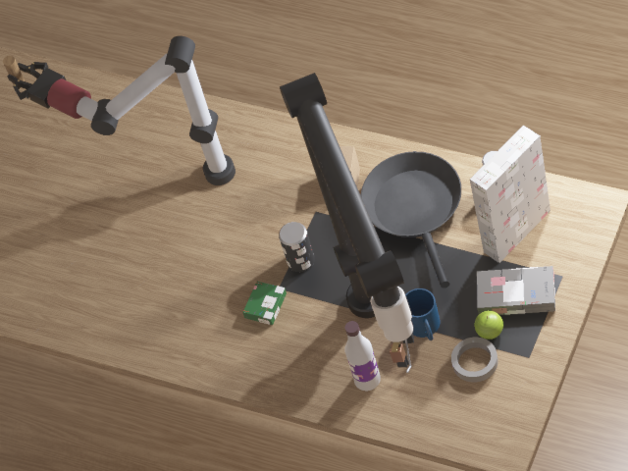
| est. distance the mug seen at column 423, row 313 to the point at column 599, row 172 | 136 centimeters |
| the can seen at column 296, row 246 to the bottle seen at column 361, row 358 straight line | 36 centimeters |
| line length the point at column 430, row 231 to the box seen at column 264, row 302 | 42 centimeters |
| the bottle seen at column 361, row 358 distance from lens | 496 centimeters |
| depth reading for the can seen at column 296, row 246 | 519 centimeters |
